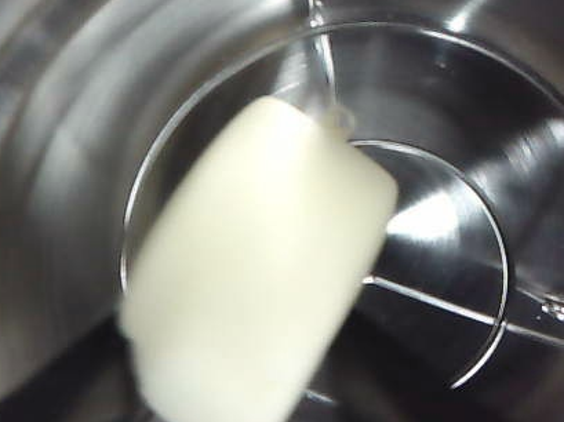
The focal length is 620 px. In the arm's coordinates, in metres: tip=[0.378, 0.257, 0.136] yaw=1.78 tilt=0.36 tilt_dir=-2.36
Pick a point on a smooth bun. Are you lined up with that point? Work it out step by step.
Smooth bun: pixel (257, 275)
Spot straight below the gripper: (238, 318)
Gap right in the image ~ 0.007 m
Gap up in the image ~ 0.015 m
Image right, in the arm's axes = (cos(yaw), sin(yaw)) = (cos(1.78), sin(1.78)) = (-0.208, 0.978)
Image up, in the arm's axes = (-sin(yaw), cos(yaw)) = (-0.978, -0.208)
Move = gap right * image right + gap up * image up = 0.007 * (-0.208, 0.978) + 0.015 * (-0.978, -0.208) = (-0.016, 0.004) m
Target = tip + move = (0.378, 0.257) + (-0.016, 0.004) = (0.362, 0.261) m
Length of the move = sqrt((-0.016)**2 + 0.004**2) = 0.016 m
Lined up (within 0.02 m)? 0.016 < 0.02, so yes
